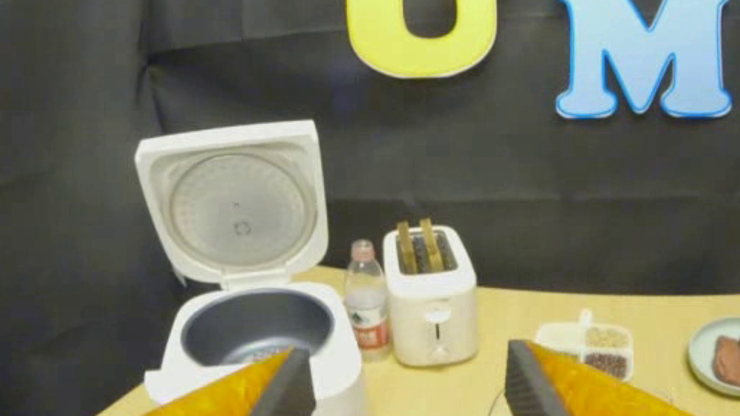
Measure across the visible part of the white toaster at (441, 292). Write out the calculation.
True size ≈ 12.7 cm
Endpoints: (389, 298), (477, 289)
Size in pixels = √((477 - 389)² + (298 - 289)²) = 88 px
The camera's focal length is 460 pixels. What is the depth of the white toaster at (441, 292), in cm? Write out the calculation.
Distance = focal length · true size / size in pixels = 460 · 12.7 / 88 = 66.4 cm
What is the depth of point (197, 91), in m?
1.038
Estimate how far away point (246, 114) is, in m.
1.023
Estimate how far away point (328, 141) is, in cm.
99.4
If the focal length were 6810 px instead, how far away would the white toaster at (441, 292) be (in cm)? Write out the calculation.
Distance = focal length · true size / size in pixels = 6810 · 12.7 / 88 = 982.8 cm
